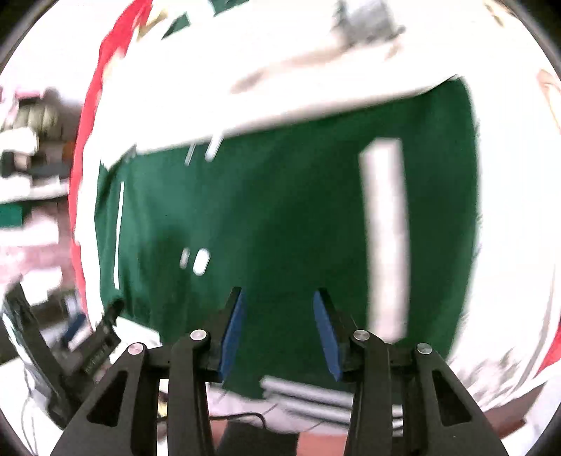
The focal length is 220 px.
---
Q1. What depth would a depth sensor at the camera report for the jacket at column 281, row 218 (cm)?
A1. Approximately 15.7 cm.

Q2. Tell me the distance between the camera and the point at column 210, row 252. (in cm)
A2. Approximately 18.2 cm.

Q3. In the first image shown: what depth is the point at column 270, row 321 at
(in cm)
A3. Approximately 16.2 cm.

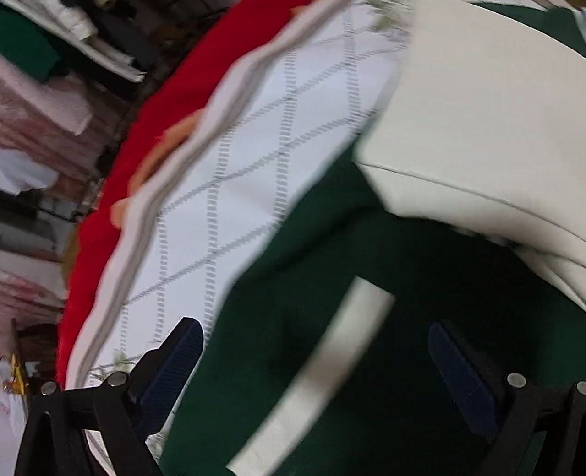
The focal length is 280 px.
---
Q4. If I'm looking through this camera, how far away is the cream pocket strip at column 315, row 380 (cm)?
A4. Approximately 13.3 cm.

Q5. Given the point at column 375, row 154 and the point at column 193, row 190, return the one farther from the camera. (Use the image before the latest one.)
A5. The point at column 193, row 190.

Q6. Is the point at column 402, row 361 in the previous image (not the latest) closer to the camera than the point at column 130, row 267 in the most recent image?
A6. Yes.

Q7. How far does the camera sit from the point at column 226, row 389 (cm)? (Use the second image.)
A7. Approximately 14.9 cm.

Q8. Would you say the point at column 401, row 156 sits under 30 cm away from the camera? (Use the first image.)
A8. Yes.

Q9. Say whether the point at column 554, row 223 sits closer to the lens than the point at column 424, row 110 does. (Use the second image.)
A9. Yes.

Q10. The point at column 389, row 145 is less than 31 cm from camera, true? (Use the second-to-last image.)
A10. Yes.

